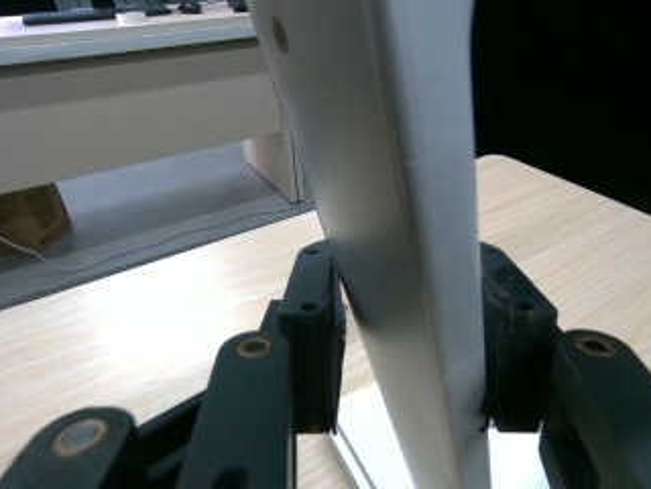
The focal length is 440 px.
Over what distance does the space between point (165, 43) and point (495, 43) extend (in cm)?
101.0

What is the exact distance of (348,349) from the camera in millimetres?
363

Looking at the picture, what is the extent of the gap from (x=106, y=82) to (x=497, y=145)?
4.102 ft

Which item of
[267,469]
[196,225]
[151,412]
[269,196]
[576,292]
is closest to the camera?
[267,469]

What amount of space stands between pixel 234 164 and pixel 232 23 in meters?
0.973

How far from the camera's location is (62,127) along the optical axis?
140.1 centimetres

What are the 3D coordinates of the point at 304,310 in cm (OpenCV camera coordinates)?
(-0.4, 1.2, 7.8)

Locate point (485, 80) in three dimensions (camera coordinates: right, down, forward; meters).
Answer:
(0.518, -0.531, 1.389)

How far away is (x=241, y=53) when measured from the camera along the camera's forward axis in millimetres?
1522

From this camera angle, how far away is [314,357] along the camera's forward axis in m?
0.077

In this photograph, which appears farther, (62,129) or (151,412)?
(62,129)

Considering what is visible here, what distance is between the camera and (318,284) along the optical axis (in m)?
0.086

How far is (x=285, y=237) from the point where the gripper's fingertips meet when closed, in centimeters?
41.0

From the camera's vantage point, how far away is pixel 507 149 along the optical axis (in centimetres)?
140.3

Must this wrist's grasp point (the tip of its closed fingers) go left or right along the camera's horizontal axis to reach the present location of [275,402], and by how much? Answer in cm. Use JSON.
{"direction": "left", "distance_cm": 2.5}

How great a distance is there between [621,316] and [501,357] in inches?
14.90

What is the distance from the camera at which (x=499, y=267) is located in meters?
0.088

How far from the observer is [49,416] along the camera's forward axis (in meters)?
0.333

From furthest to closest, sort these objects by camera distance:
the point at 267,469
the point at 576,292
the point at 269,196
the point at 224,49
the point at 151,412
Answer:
the point at 269,196, the point at 224,49, the point at 576,292, the point at 151,412, the point at 267,469

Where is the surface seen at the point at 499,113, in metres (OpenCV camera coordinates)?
(0.563, -0.424, 1.382)

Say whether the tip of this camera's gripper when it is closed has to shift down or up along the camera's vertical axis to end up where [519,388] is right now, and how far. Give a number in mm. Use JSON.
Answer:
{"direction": "down", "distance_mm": 18}

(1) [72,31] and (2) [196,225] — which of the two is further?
(2) [196,225]

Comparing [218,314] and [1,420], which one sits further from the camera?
[218,314]

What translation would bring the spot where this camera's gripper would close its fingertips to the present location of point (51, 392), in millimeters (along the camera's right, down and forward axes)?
(-226, 105, 239)

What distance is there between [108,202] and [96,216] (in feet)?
0.408

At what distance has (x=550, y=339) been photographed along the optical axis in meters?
0.072

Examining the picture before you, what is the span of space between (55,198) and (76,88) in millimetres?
610
